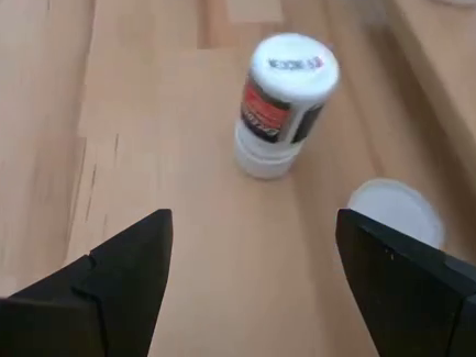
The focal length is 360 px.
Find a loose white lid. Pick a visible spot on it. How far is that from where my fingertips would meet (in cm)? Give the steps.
Where the fingertips would meet: at (259, 221), depth ≈ 10.9 cm
Loose white lid: at (395, 212), depth ≈ 17.8 cm
Forward = object depth - fingertip depth = 17.8 - 10.9 = 6.9 cm
Right of the fingertips ≈ 7.5 cm
Down from the fingertips ≈ 0.7 cm
Distance = sqrt(forward^2 + right^2 + down^2) = sqrt(6.9^2 + 7.5^2 + 0.7^2) = 10.2 cm
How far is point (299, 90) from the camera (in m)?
0.129
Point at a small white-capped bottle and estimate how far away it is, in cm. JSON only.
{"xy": [285, 104], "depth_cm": 13.0}
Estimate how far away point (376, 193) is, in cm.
18.4
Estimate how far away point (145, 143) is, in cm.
19.1
